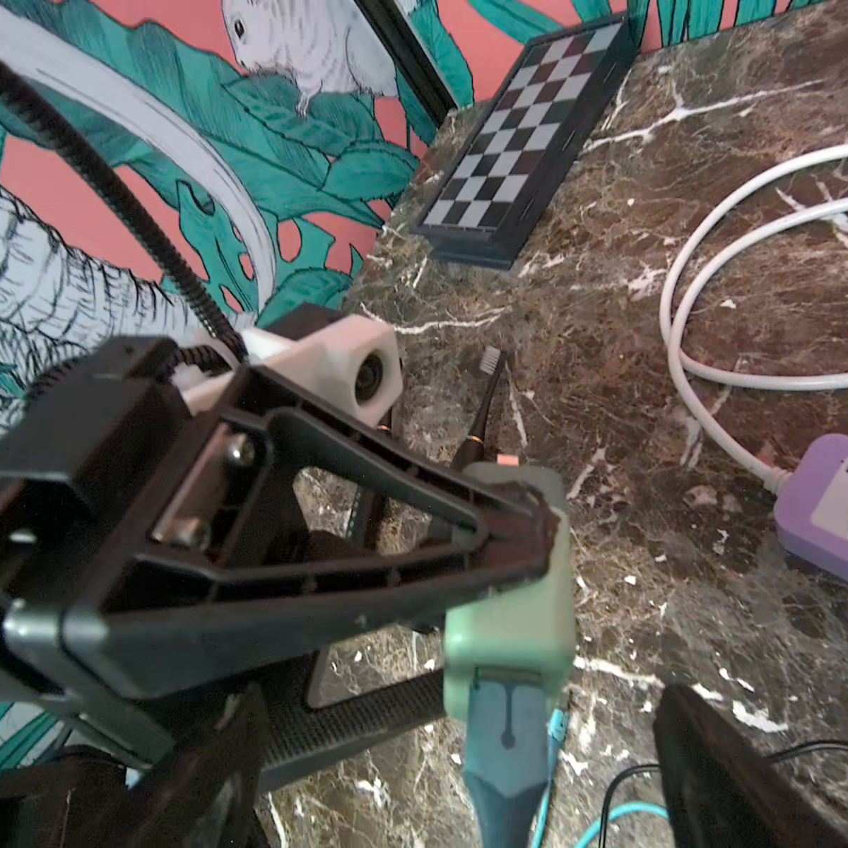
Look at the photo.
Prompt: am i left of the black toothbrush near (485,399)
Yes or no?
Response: yes

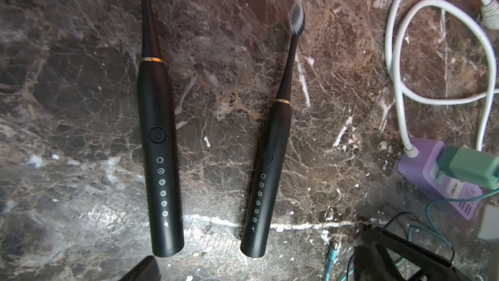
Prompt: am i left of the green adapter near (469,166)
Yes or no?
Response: yes

